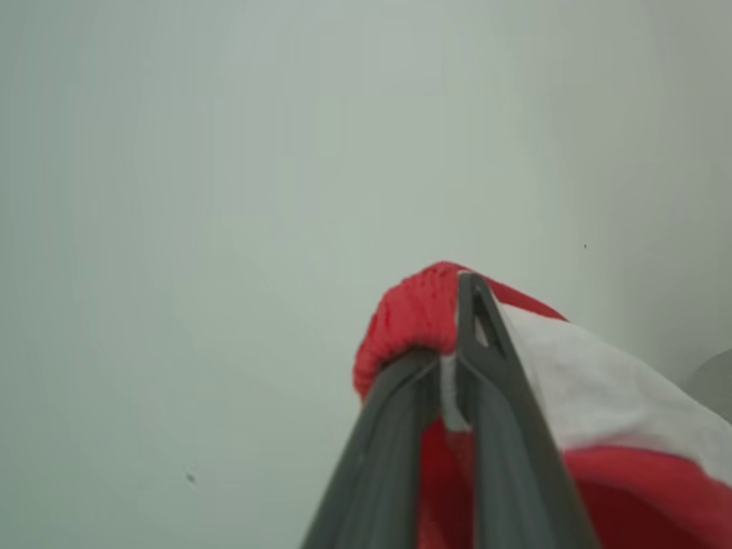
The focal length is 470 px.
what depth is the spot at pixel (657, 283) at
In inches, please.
26.2 in.
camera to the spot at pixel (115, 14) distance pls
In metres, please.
0.408 m.
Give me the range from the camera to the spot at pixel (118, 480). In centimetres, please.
39.0 cm.
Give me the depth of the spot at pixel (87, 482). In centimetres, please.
38.2 cm.
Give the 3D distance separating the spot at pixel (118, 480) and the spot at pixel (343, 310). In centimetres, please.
22.1 cm.
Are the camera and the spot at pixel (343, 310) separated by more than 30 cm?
Yes.
